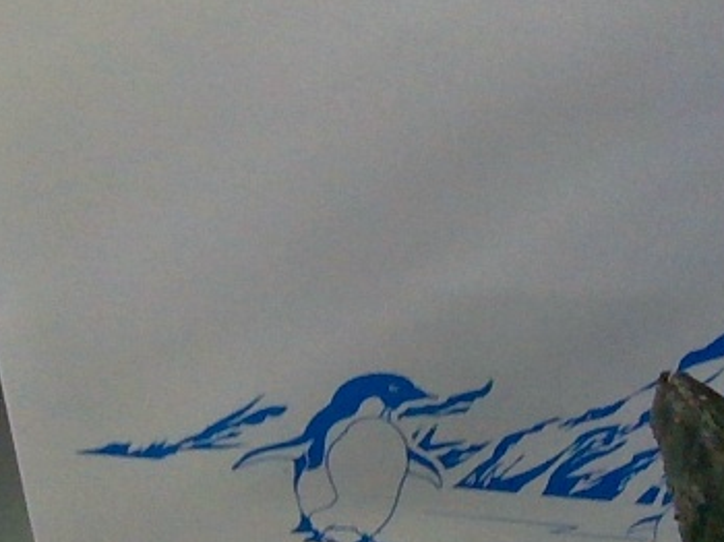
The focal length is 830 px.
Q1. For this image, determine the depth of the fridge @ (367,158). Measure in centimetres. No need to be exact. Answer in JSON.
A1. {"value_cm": 33}

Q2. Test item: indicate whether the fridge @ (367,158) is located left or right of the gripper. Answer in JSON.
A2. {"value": "right"}

